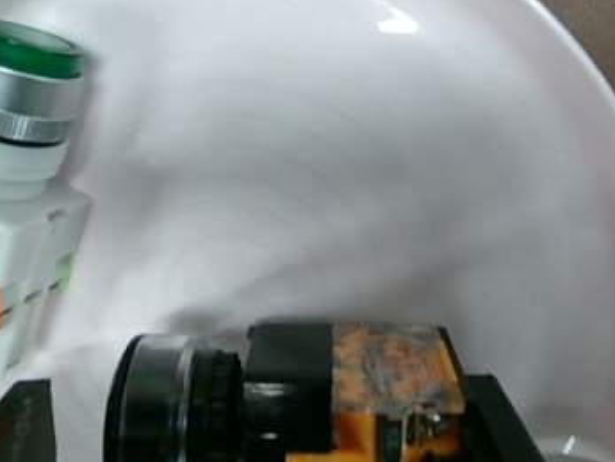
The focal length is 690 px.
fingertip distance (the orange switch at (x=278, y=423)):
4 cm
